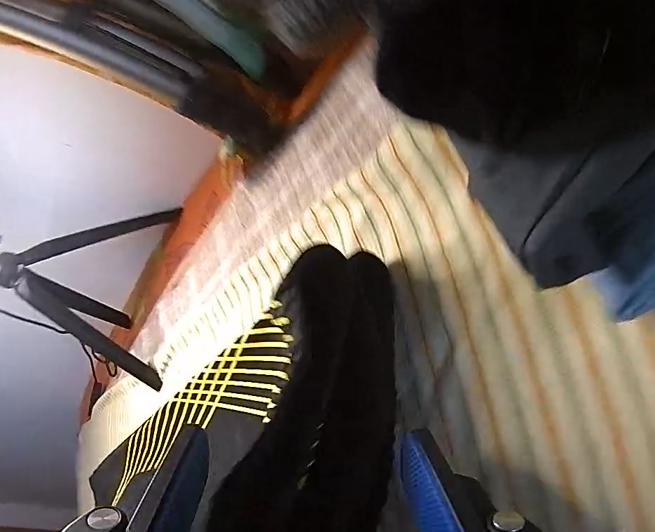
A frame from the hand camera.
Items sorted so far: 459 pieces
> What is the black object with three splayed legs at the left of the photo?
A tripod
> How far is the tripod at 7,269 from where the picture was taken, in cm?
29.4
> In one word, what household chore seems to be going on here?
Laundry
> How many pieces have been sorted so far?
459 pieces
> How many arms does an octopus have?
An octopus has eight arms.
> Is the spot at 132,142 at a shallower depth than the spot at 323,189?
Nope
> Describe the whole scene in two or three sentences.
A gripper with blue pads is held over dark fabric items lying on a pale cloth with coloured stripes. One dark item has a pattern of bright yellow lines, and more dark and blue fabric lies to the right. A black tripod stands against a pale wall on the left.
